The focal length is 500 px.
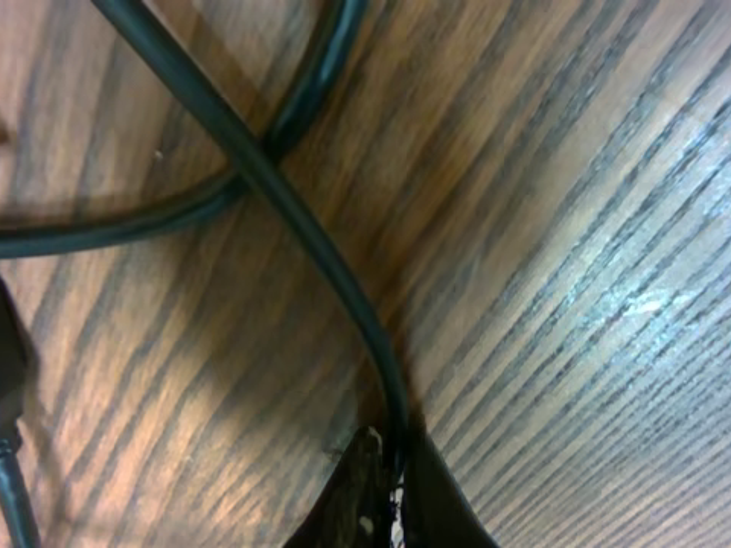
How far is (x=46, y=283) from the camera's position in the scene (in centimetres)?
8.6

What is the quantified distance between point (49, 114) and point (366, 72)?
45 mm

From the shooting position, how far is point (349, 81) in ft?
0.206

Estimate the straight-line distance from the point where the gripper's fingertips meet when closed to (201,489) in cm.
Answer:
4.7

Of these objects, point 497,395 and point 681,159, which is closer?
point 681,159

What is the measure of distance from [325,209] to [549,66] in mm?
35

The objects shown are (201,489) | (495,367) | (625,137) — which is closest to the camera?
(625,137)

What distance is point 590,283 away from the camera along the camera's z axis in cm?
7.2

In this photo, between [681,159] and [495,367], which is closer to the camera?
[681,159]

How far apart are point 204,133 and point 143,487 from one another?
0.084 metres

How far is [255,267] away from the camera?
7.9cm

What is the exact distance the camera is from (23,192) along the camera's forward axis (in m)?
0.078

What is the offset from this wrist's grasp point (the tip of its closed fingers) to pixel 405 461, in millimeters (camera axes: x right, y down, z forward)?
(0, -3, -13)

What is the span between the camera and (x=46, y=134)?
2.85 inches

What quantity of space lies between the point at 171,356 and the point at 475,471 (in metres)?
0.062

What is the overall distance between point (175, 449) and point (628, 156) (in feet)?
0.326

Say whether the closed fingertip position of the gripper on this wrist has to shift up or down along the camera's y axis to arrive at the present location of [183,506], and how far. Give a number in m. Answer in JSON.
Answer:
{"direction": "down", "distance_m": 0.018}

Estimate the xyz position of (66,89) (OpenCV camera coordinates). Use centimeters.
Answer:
(-4.0, -2.5, 6.9)

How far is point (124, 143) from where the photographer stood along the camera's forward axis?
7.2cm

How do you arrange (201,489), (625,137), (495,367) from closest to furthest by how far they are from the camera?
1. (625,137)
2. (495,367)
3. (201,489)

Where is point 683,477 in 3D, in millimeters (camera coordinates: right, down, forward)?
(61, 39, 90)

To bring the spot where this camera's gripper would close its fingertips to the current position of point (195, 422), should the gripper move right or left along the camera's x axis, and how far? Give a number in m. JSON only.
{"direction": "left", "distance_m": 0.040}

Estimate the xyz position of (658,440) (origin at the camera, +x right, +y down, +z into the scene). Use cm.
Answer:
(5.4, 3.1, 8.7)

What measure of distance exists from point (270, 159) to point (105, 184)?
0.027 meters

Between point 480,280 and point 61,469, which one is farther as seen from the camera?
point 61,469

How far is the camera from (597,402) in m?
0.084

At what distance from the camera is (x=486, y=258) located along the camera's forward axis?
0.073 m
